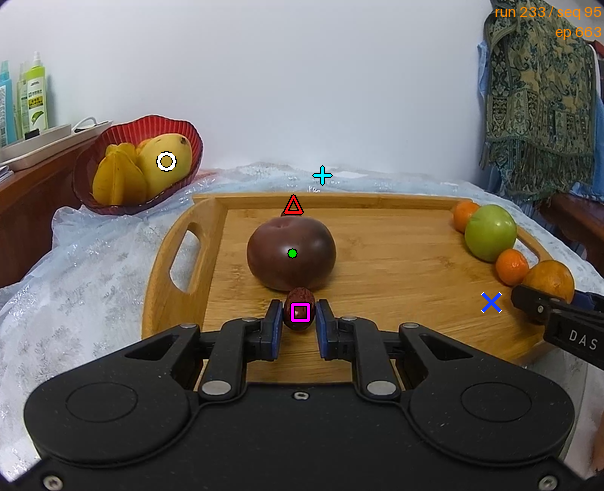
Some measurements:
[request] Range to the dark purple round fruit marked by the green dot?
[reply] 189 millimetres
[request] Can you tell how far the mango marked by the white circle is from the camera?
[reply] 330 millimetres
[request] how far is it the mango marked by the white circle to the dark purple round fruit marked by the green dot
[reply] 246 millimetres
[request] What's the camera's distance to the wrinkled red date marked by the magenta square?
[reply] 150 millimetres
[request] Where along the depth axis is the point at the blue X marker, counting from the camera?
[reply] 200 millimetres
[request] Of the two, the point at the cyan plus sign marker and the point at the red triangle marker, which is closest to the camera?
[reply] The point at the red triangle marker
